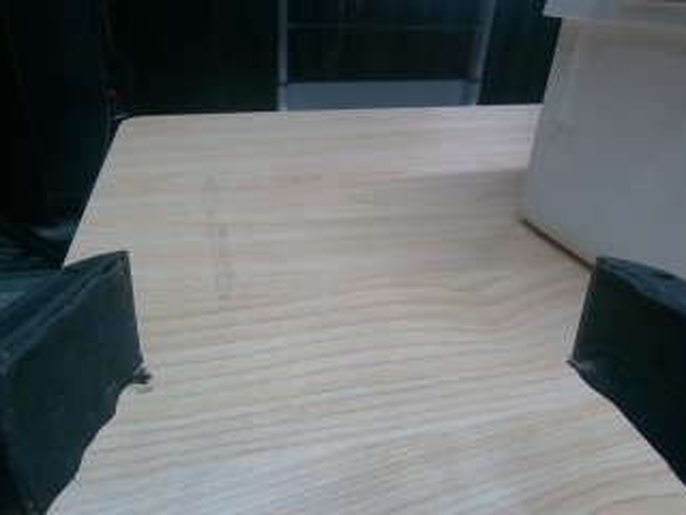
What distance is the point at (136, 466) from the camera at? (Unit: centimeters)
14.1 cm

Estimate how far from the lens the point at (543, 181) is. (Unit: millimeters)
278 mm

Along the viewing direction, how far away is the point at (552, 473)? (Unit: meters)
0.151 m

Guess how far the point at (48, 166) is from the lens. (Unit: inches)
44.8 in

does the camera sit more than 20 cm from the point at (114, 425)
no

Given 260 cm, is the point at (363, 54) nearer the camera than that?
yes

